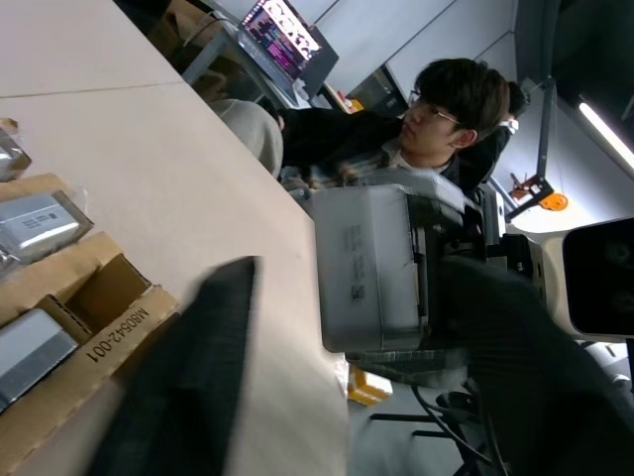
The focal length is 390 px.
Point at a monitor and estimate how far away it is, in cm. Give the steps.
Location: (273, 24)
Opposite edges: (266, 51), (300, 18)
Apparent size = √((300 − 266)² + (51 − 18)²) = 47 px
Physical size ≈ 17.6 cm
Distance from the camera = focal length × physical size / apparent size = 390 × 17.6 / 47 = 146.0 cm
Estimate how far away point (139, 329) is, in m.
0.202
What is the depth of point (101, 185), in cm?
30.4
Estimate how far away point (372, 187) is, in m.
0.107
